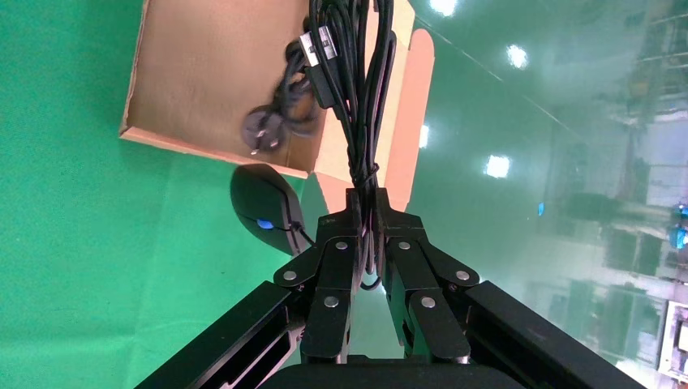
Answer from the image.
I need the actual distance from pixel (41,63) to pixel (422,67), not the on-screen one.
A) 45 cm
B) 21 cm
A
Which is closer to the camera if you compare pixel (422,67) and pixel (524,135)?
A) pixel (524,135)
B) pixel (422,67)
B
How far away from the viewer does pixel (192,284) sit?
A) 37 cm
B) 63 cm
A
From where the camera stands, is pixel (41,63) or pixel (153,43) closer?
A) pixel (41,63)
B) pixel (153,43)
A
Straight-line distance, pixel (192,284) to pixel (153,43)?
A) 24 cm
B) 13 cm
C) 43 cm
A
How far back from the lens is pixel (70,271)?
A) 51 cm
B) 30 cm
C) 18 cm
B
